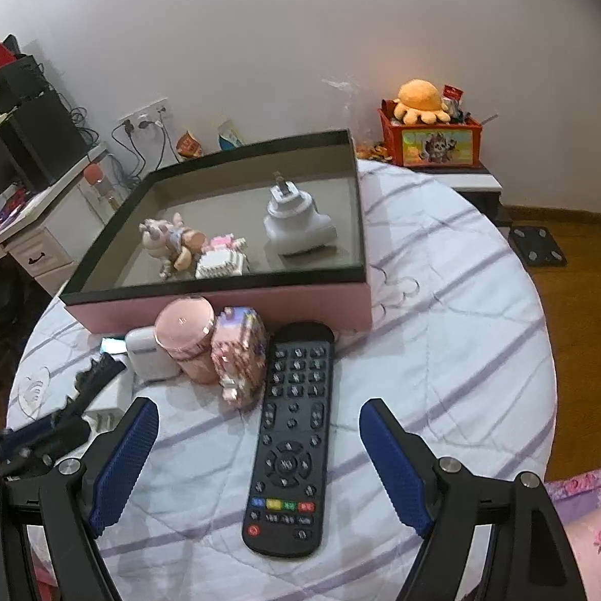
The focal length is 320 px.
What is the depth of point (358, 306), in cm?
19.7
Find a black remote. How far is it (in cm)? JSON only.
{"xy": [291, 441], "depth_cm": 17.1}
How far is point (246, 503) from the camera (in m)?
0.17
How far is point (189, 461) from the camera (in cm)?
19.4
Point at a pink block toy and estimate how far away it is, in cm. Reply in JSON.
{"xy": [240, 362], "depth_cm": 18.5}
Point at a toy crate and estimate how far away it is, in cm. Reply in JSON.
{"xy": [434, 136], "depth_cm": 74.4}
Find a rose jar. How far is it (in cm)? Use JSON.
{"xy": [184, 337], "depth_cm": 19.9}
